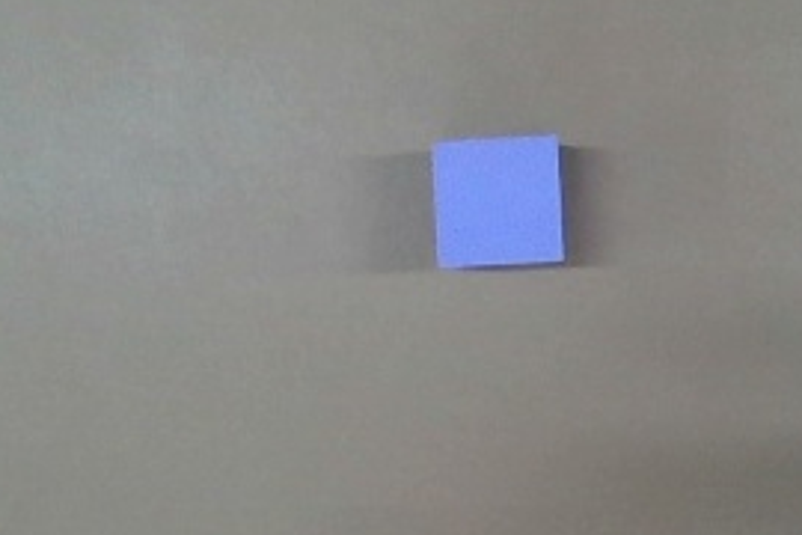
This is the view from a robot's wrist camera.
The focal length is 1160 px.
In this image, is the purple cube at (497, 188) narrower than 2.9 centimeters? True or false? False.
